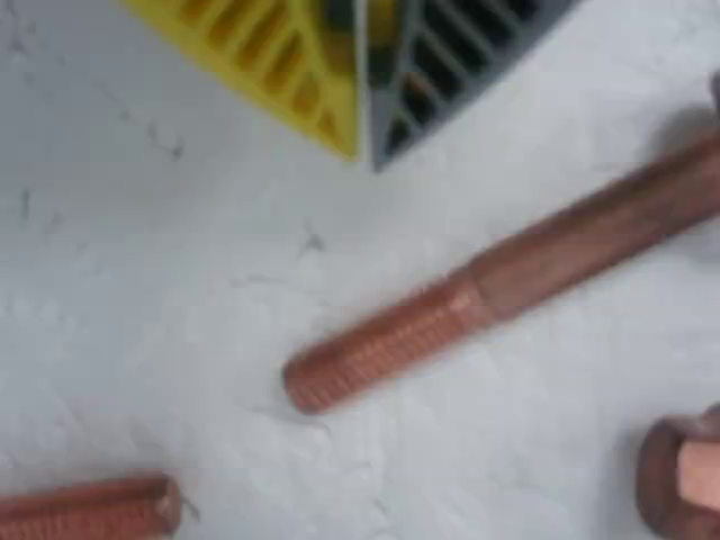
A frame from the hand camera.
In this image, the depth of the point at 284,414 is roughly 14.7 centimeters.
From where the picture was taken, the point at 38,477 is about 14.2 centimeters away.
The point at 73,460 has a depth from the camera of 14.3 centimeters.
